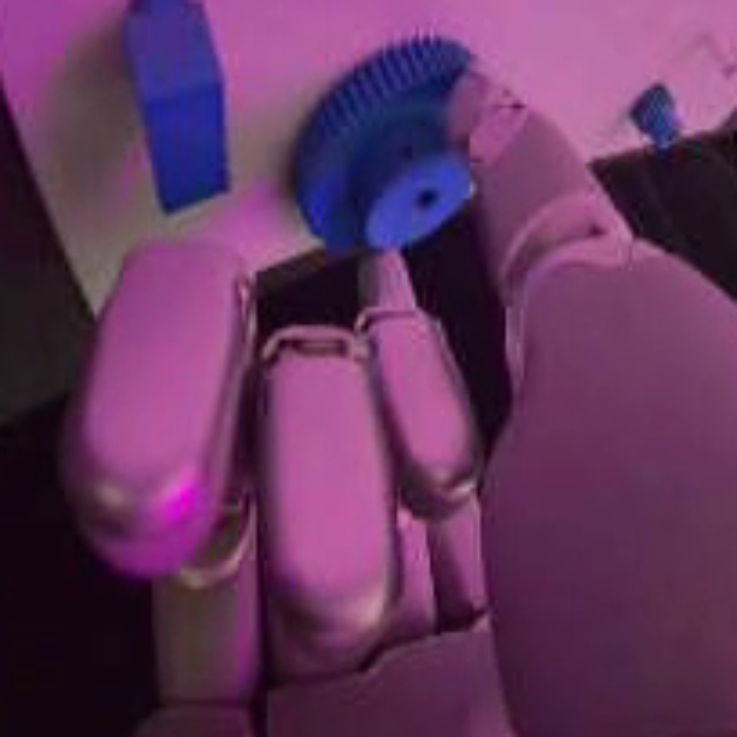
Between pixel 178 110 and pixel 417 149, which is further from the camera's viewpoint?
pixel 417 149

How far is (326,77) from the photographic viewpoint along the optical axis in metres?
0.107

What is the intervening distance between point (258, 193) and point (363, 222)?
0.100 feet

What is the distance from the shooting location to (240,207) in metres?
0.132

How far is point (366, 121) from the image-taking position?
10.9 cm

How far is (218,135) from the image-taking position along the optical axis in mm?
71

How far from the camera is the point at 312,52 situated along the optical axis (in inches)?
3.89

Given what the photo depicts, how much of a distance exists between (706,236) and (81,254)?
3.091 feet

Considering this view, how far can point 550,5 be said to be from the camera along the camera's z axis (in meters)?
0.115

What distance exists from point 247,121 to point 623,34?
5.07 inches

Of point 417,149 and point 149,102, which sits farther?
point 417,149

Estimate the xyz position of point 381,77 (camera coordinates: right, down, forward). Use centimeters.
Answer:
(0.1, -5.4, 10.6)

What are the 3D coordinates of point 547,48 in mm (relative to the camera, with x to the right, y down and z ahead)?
(52, -81, 131)

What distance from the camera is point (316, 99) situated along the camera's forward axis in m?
0.112

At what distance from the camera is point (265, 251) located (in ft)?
0.511

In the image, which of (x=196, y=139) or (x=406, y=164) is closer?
(x=196, y=139)

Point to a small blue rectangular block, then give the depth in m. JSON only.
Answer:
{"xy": [178, 81], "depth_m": 0.062}

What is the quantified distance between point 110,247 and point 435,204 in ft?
0.280
